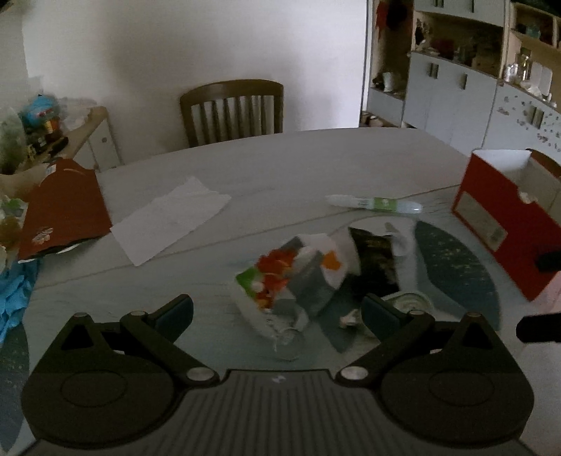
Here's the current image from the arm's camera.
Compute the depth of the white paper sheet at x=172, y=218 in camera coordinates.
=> 34.8cm.
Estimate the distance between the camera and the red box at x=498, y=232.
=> 26.5cm.
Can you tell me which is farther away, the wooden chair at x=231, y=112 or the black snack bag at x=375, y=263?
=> The wooden chair.
